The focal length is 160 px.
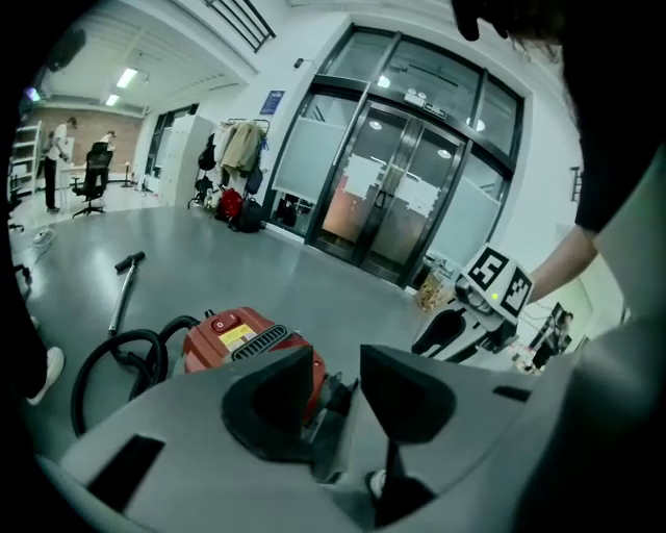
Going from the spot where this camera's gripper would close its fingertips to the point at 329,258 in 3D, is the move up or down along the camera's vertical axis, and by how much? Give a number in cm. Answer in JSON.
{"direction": "up", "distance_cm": 17.5}

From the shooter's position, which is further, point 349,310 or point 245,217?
point 245,217

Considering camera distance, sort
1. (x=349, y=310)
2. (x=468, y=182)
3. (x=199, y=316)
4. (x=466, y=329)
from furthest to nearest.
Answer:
(x=468, y=182) > (x=349, y=310) > (x=199, y=316) > (x=466, y=329)

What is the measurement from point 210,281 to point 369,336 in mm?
1191

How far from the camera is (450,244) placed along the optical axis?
204.9cm

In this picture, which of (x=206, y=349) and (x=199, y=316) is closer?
(x=206, y=349)

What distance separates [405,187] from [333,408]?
2436 millimetres

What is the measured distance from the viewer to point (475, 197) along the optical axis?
1.766 m

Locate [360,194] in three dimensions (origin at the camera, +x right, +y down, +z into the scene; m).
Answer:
(0.341, -1.056, 2.141)

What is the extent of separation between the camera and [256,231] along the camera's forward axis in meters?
2.119

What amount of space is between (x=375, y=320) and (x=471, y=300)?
48.24 inches

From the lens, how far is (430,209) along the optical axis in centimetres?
199.6

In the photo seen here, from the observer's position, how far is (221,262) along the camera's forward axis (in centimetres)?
112.7

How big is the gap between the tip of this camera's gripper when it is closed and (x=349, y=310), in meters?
1.237

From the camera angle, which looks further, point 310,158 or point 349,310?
point 310,158

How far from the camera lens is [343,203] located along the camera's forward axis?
87.76 inches

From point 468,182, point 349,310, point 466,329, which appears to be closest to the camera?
point 466,329

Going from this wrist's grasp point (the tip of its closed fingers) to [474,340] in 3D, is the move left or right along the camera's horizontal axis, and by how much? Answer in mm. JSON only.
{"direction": "right", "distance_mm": 174}

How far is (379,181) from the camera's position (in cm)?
203.4

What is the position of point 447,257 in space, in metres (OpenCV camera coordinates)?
(1.695, -0.141, 2.111)

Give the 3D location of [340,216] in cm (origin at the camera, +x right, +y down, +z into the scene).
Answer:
(5.7, -76.7, 229.4)

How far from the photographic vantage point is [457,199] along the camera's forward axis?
6.067 feet

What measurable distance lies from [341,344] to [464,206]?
2.475 metres

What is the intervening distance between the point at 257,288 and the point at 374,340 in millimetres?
926

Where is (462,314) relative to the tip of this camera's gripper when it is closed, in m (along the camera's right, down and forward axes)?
(0.178, 0.018, 0.081)

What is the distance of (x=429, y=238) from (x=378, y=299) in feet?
3.944

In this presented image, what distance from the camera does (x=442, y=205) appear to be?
6.280 feet
